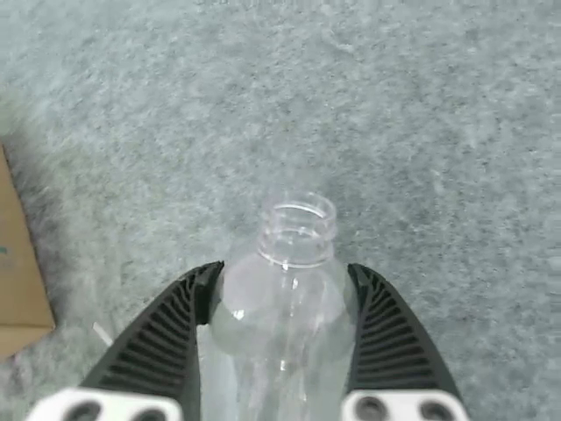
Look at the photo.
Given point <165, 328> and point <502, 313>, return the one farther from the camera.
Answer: point <502, 313>
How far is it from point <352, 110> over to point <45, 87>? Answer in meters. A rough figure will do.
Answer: 0.25 m
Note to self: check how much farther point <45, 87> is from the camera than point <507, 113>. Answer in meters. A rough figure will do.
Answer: 0.08 m
